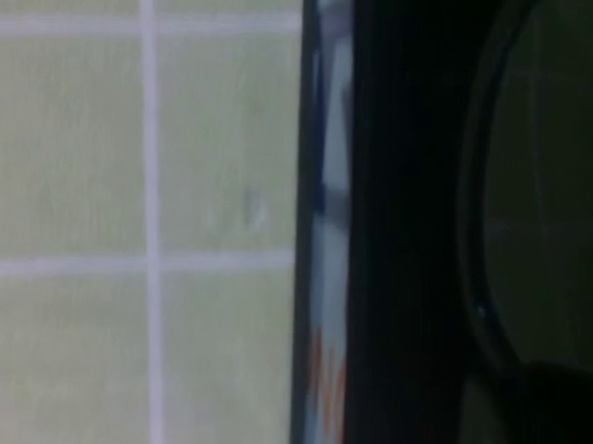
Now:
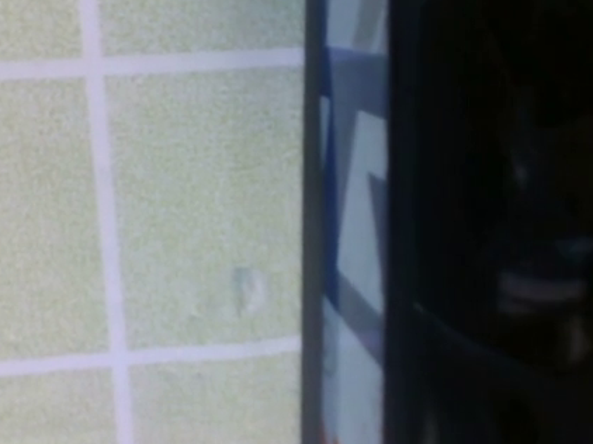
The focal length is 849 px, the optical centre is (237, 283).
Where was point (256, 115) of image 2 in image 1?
[269, 70]
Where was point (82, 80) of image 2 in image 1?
[139, 37]
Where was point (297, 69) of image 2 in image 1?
[296, 31]
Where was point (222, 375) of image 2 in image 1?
[236, 281]
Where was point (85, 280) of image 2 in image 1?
[131, 195]
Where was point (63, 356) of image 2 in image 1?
[111, 256]
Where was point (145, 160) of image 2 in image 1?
[182, 102]
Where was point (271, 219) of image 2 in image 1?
[279, 153]
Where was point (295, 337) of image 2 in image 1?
[290, 252]
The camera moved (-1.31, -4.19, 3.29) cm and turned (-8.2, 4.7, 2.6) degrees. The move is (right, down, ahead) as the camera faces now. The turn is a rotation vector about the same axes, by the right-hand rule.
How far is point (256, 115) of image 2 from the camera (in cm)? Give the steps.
Same point in image 1: (269, 70)
Lens distortion: small
With the camera's turn undone = (269, 70) rotated by (8.2, -4.7, -2.6) degrees = (186, -65)
Parallax in y = -65 - 115 = -180 px
Pixels from centre = -65 - 283 = -348 px
Depth = (focal length * move down - pixels from centre * move ahead) / parallax = (849 * (-4.19) - (-348) * 3.29) / (-180) = (-3557.31 - (-1144.92)) / (-180) = -2412.39 / (-180) = 13.4 cm
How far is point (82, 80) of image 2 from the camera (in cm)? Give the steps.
Same point in image 1: (139, 37)
Lens distortion: small
With the camera's turn undone = (139, 37) rotated by (8.2, -4.7, -2.6) degrees = (45, -99)
Parallax in y = -99 - 80 = -179 px
Pixels from centre = -99 - 283 = -382 px
Depth = (focal length * move down - pixels from centre * move ahead) / parallax = (849 * (-4.19) - (-382) * 3.29) / (-179) = (-3557.31 - (-1256.78)) / (-179) = -2300.53 / (-179) = 12.9 cm
